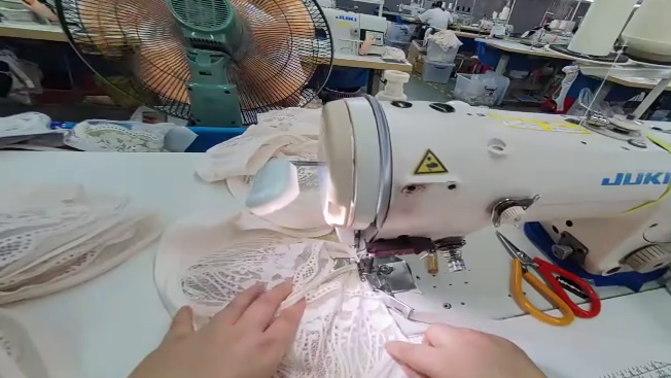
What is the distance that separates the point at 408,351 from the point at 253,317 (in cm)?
12.1

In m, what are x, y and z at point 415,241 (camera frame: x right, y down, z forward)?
(0.060, 0.052, 0.238)

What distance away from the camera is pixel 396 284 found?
0.34 metres

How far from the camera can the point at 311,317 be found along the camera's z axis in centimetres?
29.2

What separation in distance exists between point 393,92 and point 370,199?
0.10 meters

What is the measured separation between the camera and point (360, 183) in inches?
7.13

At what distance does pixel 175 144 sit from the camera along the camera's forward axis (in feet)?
2.27

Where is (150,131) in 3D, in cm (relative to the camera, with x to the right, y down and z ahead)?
(-30.8, -13.4, 67.8)

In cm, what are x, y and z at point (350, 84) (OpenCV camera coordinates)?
(10.8, -83.8, 202.8)

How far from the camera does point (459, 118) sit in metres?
0.20

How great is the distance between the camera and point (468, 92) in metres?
3.19

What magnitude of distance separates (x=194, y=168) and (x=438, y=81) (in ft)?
14.08

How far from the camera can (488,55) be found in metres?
3.33

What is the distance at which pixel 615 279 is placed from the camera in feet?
1.04

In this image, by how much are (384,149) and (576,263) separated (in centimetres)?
33.5

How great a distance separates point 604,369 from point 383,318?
21.5cm

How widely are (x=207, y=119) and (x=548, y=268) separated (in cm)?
71.0

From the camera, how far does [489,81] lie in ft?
10.49
